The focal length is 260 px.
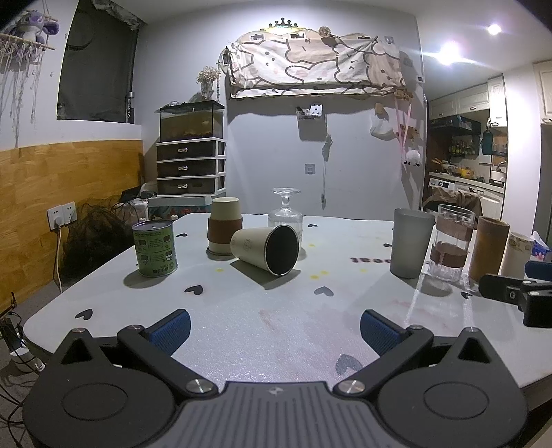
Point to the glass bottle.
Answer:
[285,215]

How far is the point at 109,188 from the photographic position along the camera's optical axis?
1093 mm

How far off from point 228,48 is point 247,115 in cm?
43.5

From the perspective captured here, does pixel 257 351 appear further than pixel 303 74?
No

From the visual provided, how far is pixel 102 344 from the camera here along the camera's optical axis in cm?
7.8

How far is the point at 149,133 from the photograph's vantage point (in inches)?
51.63

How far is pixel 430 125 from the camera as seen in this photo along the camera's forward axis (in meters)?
2.782

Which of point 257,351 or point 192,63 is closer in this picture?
point 257,351

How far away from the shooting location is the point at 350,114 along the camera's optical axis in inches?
46.69

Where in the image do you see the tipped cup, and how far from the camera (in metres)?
[265, 249], 0.388 metres

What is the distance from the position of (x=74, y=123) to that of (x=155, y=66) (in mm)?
712

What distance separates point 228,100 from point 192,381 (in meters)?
1.467

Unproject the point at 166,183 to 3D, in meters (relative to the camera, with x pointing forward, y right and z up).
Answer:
(1.194, -0.552, 0.348)

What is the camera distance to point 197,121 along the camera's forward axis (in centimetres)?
111.8

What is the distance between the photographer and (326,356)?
0.244 m

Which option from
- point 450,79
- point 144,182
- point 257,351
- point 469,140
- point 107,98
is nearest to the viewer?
point 257,351

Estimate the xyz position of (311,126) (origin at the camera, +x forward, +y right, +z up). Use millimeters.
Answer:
(1237, 190, 662)

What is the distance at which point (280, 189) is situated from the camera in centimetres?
51.2

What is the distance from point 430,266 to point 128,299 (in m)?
0.519
